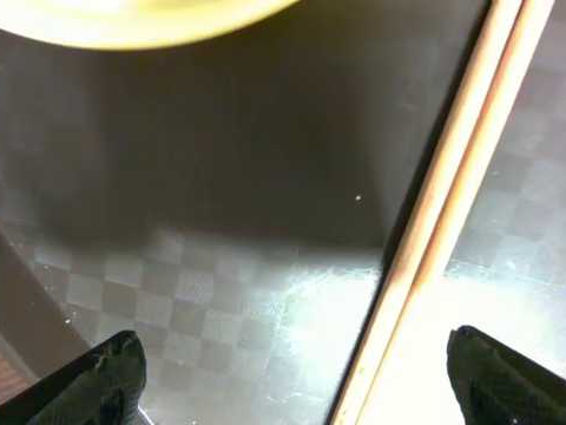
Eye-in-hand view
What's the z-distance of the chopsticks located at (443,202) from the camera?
About 121 millimeters.
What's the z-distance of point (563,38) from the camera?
About 107 millimeters.
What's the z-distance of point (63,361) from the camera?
About 137 millimeters.
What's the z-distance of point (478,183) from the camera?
About 119 millimeters.
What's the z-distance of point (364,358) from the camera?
About 135 millimeters.
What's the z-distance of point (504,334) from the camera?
About 130 millimeters.
